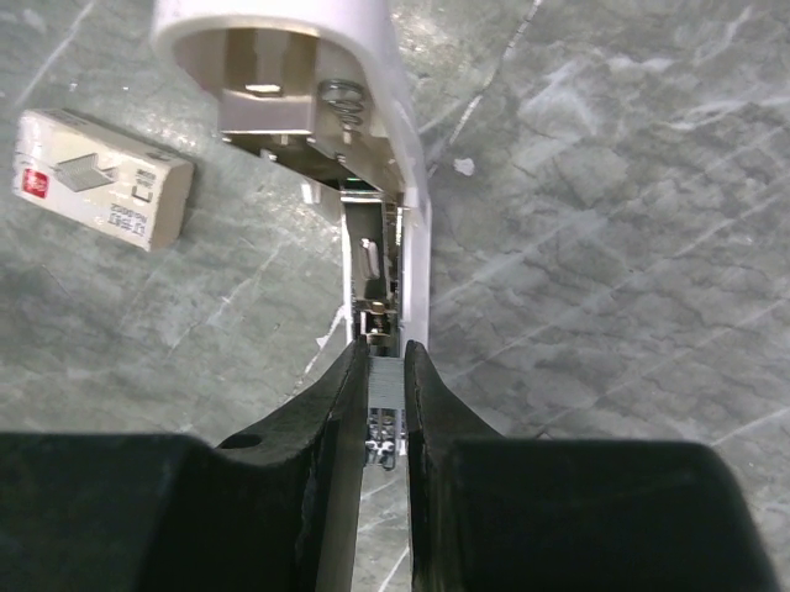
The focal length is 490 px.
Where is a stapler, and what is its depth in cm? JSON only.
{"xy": [303, 74], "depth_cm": 6.3}
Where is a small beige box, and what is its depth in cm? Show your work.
Position in the image: (116, 184)
Edge pixels: (81, 223), (117, 132)
Apparent size = sqrt((117 - 81)**2 + (223 - 132)**2) = 98 px
Actual size ~ 3.4 cm
Distance = focal length * actual size / apparent size = 490 * 3.4 / 98 = 17.0 cm
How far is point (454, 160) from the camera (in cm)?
16.4
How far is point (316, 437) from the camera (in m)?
0.08
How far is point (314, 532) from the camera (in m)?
0.06
